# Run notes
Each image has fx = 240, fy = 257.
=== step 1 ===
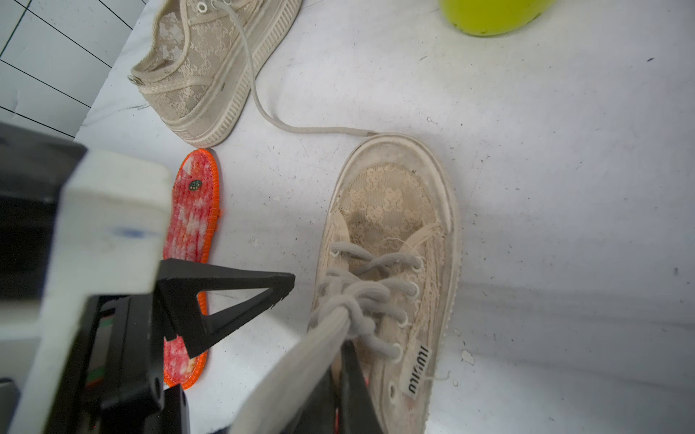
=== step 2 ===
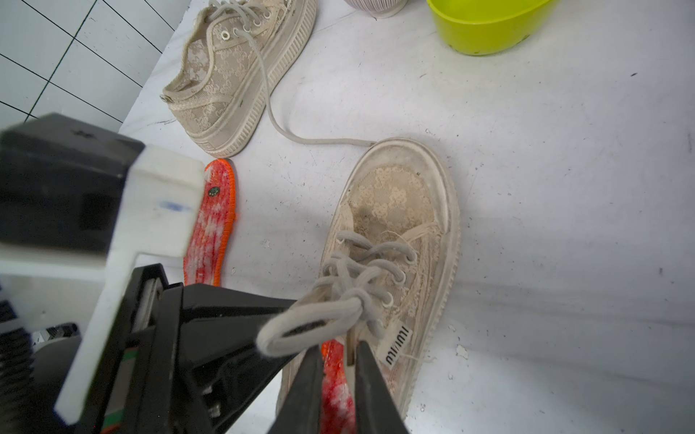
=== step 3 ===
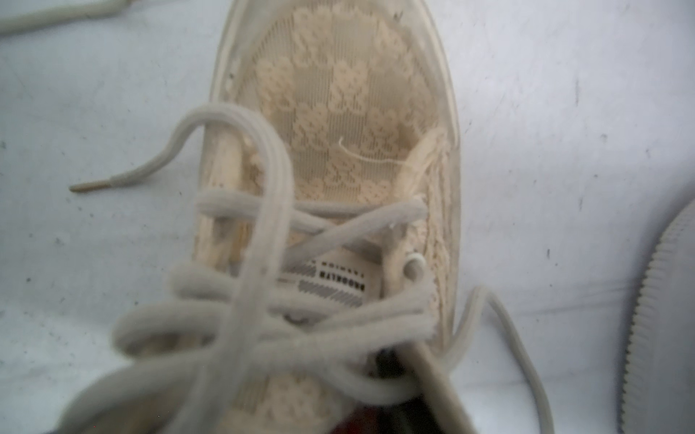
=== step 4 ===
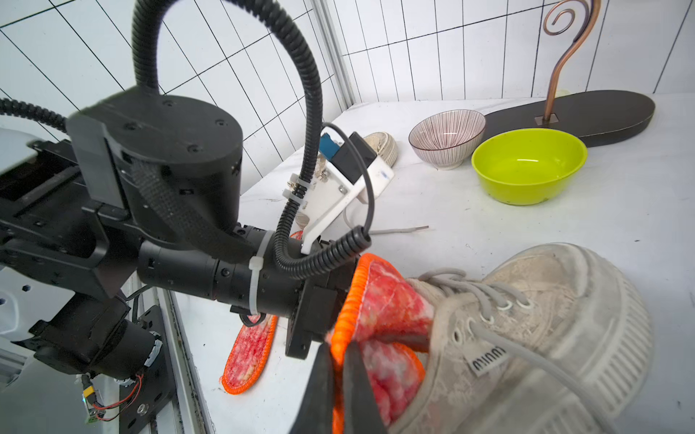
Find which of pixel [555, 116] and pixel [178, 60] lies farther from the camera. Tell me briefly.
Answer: It would be pixel [178, 60].
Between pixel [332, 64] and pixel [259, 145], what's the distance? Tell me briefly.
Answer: Approximately 34.5 cm.
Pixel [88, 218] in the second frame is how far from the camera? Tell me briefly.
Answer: It's about 7.3 cm away.
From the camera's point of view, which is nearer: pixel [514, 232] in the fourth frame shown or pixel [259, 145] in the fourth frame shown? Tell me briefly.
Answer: pixel [514, 232] in the fourth frame shown
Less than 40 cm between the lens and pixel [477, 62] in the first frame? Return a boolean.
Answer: True
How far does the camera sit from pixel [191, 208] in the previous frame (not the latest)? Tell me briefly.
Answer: About 11.2 cm.
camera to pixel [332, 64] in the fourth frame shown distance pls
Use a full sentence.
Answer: The camera is 78.3 cm from pixel [332, 64] in the fourth frame shown.
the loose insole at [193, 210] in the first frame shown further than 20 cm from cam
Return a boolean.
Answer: True
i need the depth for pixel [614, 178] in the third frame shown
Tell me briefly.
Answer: Somewhere near 13.0 cm.
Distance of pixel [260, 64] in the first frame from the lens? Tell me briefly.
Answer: Estimated at 29.6 cm.
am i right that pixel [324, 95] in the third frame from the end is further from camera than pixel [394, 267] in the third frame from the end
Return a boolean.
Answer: True
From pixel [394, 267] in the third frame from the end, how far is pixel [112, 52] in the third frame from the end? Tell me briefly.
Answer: ~65.4 cm
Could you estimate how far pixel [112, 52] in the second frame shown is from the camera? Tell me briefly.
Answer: 47.0 cm or so.
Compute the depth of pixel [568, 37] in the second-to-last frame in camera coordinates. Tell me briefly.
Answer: Looks like 13.2 cm.
